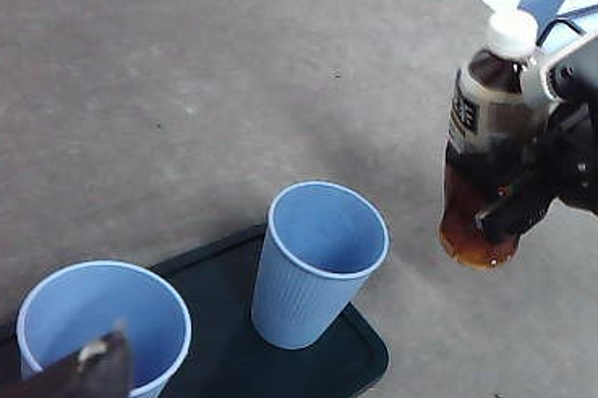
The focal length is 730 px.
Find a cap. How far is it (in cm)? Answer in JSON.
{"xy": [511, 26], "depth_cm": 48.4}
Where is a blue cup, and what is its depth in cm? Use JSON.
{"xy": [326, 240], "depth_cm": 55.2}
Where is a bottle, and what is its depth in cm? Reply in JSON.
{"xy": [493, 123], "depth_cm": 50.5}
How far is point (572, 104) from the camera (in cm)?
45.4
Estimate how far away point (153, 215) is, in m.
0.598
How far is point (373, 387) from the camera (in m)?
0.564
